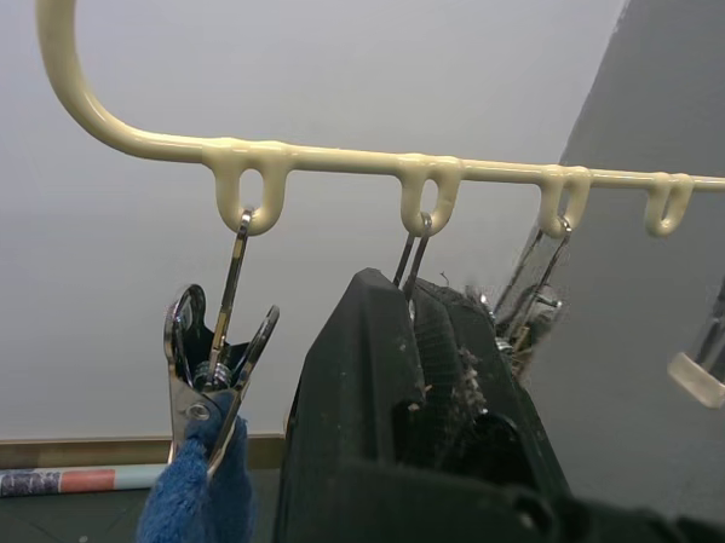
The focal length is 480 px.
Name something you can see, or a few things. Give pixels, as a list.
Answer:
- blue sock (195, 507)

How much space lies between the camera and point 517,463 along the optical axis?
6.1 cm

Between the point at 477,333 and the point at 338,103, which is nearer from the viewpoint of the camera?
the point at 477,333

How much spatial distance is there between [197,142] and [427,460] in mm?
79

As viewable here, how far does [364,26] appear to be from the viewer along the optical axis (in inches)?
24.07

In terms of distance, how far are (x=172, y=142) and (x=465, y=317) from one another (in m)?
0.07

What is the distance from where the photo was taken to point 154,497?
0.308 feet

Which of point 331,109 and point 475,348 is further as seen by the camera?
point 331,109

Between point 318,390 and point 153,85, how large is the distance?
619 millimetres

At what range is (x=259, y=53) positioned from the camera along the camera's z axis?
0.59 m

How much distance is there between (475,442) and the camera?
0.06 metres

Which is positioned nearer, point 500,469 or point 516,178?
point 500,469

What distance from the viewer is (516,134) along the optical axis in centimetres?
75.9

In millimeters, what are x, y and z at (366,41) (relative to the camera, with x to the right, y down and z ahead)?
(4, -303, 621)

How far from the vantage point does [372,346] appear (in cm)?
6.9

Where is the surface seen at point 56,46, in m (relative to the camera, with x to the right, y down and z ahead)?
(-0.043, -0.032, 0.066)

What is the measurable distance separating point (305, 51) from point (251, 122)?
118 millimetres

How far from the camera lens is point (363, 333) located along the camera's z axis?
2.83 inches
